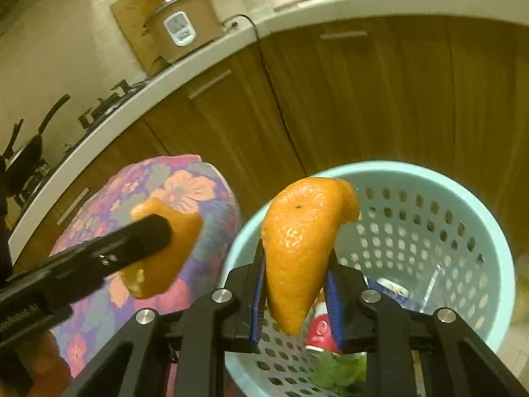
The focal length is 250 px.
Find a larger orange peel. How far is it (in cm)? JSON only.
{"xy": [302, 245], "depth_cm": 9.5}
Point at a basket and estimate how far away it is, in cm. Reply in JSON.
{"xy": [440, 200], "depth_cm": 23.1}
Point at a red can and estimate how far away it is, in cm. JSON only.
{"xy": [321, 329], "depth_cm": 29.3}
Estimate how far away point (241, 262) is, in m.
0.25
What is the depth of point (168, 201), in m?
0.28
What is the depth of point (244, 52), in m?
0.64
